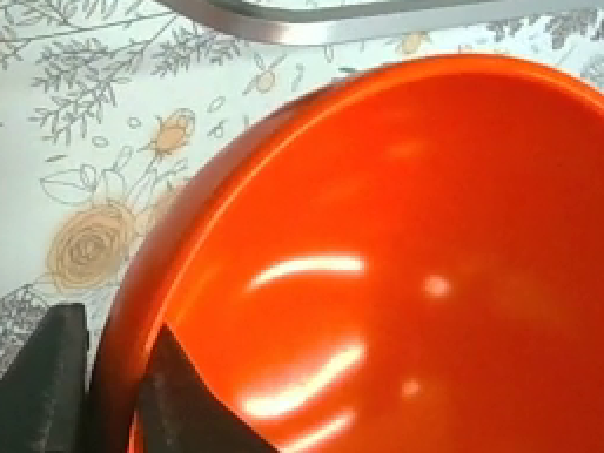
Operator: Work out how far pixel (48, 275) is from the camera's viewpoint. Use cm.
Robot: ~34.6 centimeters
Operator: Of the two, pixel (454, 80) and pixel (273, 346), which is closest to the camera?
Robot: pixel (454, 80)
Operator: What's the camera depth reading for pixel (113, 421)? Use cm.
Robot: ~11.6 centimeters
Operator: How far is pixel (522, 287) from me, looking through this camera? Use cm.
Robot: ~18.9 centimeters
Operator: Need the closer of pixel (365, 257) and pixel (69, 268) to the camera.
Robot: pixel (365, 257)
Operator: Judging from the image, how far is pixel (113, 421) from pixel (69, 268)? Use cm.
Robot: ~24.4 centimeters
